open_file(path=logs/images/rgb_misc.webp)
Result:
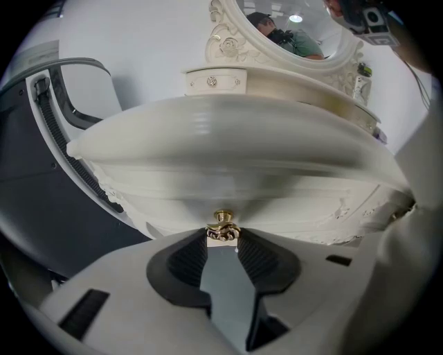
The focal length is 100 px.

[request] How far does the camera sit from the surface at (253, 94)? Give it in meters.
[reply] Estimated at 0.284 m.
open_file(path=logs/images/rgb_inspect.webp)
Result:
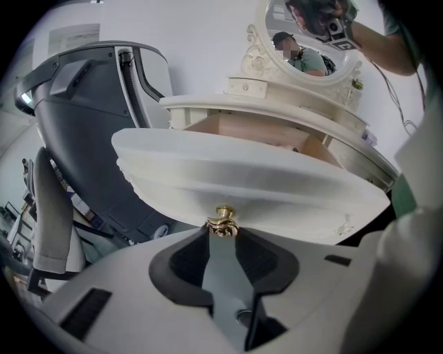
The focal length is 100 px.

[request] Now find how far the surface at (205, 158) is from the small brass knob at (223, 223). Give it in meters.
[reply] Straight line: 0.063 m.
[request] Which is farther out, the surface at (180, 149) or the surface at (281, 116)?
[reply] That's the surface at (281, 116).
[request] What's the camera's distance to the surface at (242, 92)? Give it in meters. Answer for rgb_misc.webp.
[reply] 0.241 m from the camera.
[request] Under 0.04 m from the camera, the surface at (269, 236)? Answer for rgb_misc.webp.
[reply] No.
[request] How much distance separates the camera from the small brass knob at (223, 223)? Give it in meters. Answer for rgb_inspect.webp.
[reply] The camera is 0.094 m from the small brass knob at (223, 223).
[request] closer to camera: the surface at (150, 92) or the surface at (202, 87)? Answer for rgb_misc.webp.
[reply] The surface at (202, 87), it seems.
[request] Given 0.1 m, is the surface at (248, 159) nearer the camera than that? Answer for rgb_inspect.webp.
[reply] Yes.
